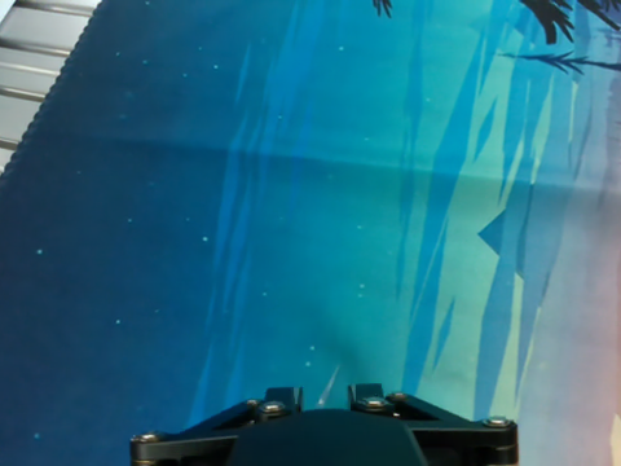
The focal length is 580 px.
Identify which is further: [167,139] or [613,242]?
[167,139]

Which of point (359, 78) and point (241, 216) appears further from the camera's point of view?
point (359, 78)

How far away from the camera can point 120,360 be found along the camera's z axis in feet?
1.010

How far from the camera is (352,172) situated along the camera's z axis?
0.346 meters

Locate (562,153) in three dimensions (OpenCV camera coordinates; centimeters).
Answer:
(14.5, -4.6, 33.5)

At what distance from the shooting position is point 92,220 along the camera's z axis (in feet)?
1.154

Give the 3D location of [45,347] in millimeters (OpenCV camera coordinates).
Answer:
(-141, 61, 317)

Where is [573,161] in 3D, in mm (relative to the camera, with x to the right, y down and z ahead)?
(151, -41, 332)

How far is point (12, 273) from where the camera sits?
0.341 m

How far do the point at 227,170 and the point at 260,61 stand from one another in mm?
88

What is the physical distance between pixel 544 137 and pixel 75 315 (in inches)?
11.19

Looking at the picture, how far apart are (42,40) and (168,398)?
11.43 inches

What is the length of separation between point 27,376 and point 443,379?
0.214 m

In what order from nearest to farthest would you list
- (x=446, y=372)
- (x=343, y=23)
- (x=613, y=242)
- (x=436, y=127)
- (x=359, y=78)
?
(x=446, y=372)
(x=613, y=242)
(x=436, y=127)
(x=359, y=78)
(x=343, y=23)

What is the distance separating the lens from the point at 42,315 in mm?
326

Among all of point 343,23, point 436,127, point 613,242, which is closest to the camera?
point 613,242

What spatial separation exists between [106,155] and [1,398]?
15.3 cm

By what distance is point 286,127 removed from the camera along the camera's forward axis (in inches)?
14.50

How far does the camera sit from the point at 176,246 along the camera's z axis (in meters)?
0.336

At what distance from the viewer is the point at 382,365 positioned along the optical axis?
0.289 m

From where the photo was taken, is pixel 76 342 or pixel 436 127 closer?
pixel 76 342

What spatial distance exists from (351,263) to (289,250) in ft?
0.117

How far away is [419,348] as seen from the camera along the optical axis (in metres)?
0.291
